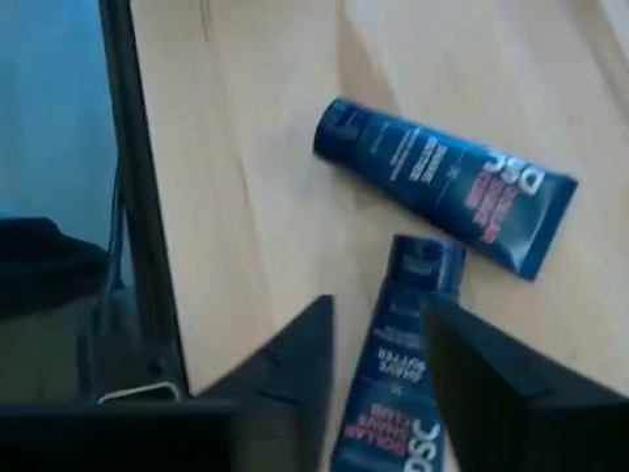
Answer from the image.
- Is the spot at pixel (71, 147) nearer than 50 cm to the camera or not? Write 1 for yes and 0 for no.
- 1
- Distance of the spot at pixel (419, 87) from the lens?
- Around 18.9 cm.
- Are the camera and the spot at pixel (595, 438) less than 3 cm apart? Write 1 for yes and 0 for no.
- 0
